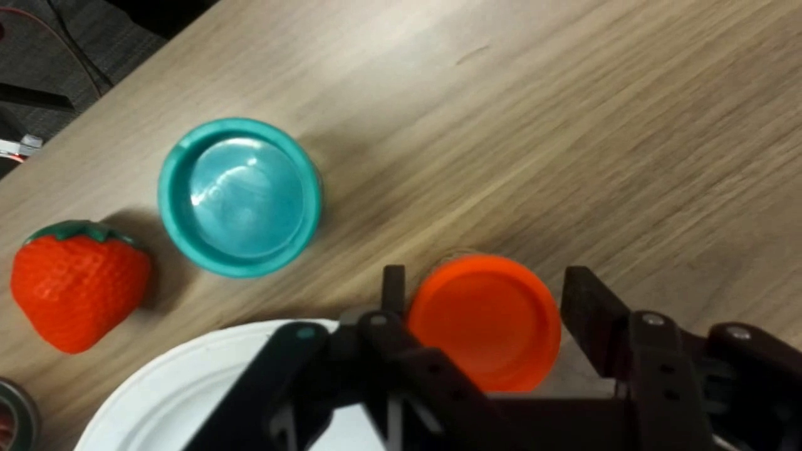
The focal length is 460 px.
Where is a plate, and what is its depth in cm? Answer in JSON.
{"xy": [148, 418], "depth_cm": 19.7}
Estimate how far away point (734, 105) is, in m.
0.192
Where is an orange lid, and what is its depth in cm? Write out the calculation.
Pixel: (483, 312)
Opposite edges: (431, 273), (552, 365)
Size in pixels = √((552 - 431)² + (365 - 273)²) = 152 px
True size ≈ 5.1 cm
Distance = focal length × true size / size in pixels = 460 × 5.1 / 152 = 15.4 cm
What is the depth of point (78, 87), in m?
1.240
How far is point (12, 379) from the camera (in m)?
0.212
